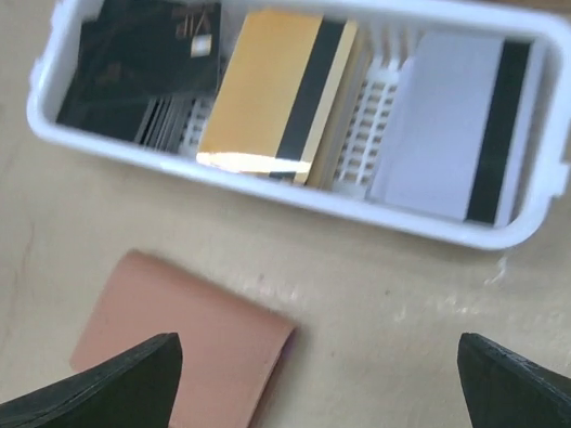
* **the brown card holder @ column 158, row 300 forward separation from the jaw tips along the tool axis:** 7.3 centimeters.
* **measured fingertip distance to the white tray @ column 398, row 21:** 16.6 centimeters.
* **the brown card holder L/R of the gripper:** Left.
